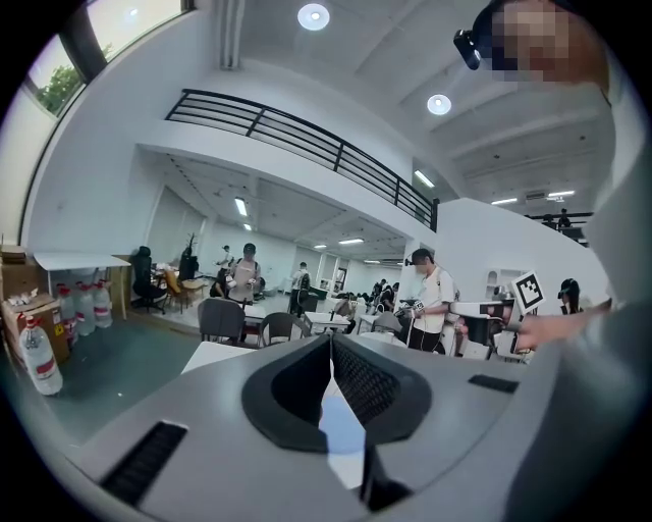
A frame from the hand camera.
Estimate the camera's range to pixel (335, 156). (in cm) 250.7
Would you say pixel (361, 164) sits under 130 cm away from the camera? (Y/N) N
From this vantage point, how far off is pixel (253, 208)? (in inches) 166.9
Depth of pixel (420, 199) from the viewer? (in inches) 154.2
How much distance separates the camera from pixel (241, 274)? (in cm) 246.0
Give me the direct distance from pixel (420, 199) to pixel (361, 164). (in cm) 230.2
